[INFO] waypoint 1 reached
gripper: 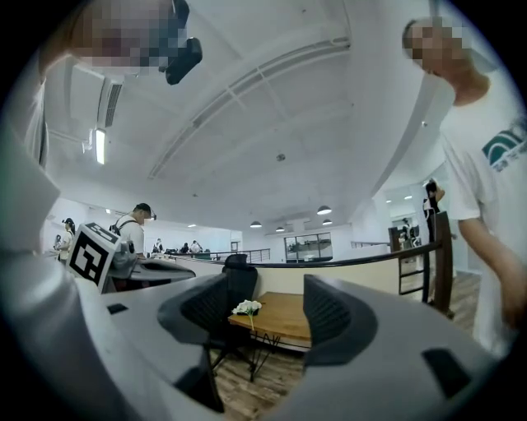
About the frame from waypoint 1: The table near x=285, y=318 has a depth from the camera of 67 cm.
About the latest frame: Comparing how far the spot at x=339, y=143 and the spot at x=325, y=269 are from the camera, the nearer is the spot at x=325, y=269.
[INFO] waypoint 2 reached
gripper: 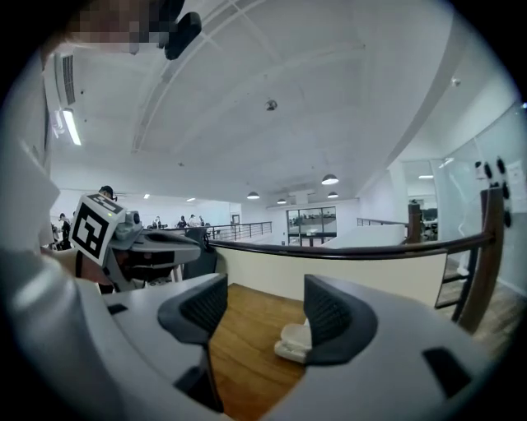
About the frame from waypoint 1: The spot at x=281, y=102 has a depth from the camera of 184 cm.
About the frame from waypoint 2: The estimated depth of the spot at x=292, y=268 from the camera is 64 cm.
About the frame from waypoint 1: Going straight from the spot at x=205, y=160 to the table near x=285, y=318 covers 379 cm.
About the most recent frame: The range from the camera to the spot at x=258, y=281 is 75 cm.
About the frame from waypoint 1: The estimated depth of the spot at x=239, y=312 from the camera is 75 cm.
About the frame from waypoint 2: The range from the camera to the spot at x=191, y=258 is 17 cm.
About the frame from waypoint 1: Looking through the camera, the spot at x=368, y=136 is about 164 cm away.
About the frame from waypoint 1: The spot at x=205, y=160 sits 319 cm from the camera.
